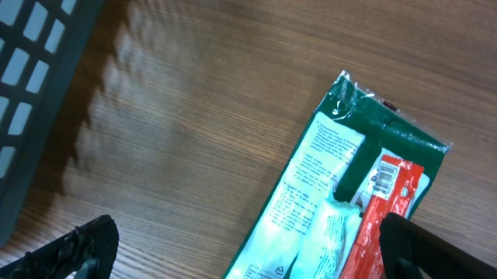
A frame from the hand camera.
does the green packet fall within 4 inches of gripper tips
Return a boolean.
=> false
